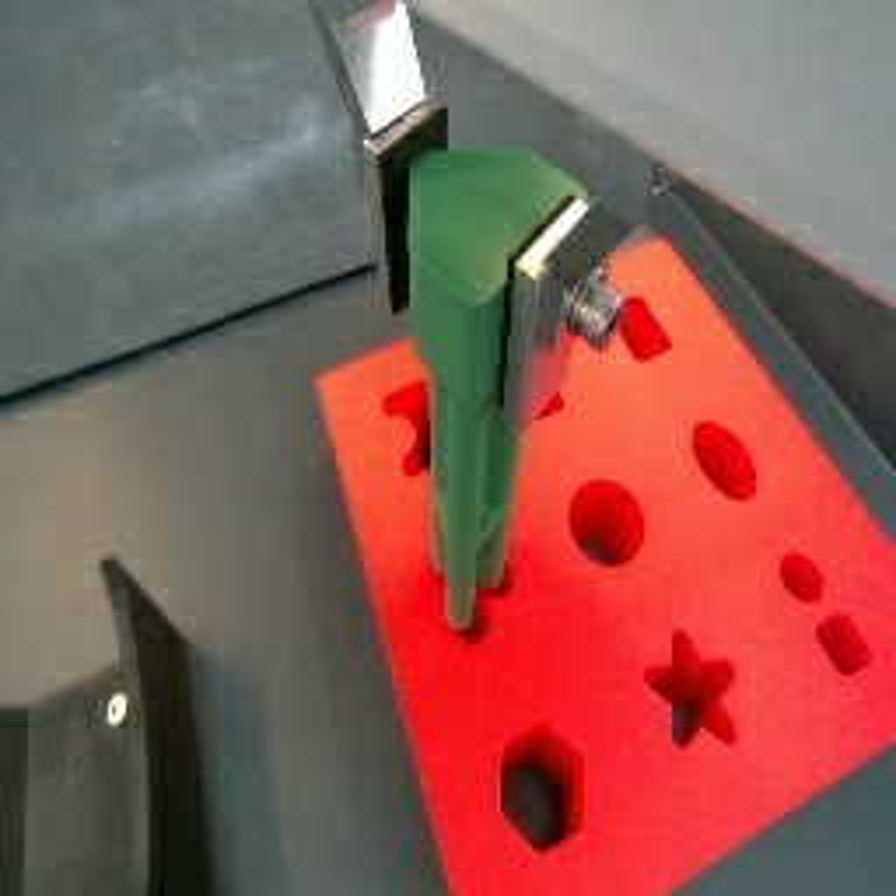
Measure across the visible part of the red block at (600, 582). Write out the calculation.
Real span ≈ 22.9 cm
Edge pixels: (387, 640), (867, 511)
Apparent span = sqrt((867 - 387)^2 + (640 - 511)^2) = 497 px
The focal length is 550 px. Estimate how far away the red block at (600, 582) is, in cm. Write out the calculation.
Depth = focal length * real span / apparent span = 550 * 22.9 / 497 = 25.3 cm
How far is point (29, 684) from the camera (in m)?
0.281
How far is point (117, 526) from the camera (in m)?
0.321
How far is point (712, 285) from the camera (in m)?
0.390
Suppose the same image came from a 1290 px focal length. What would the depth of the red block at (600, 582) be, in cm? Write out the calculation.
Depth = focal length * real span / apparent span = 1290 * 22.9 / 497 = 59.4 cm
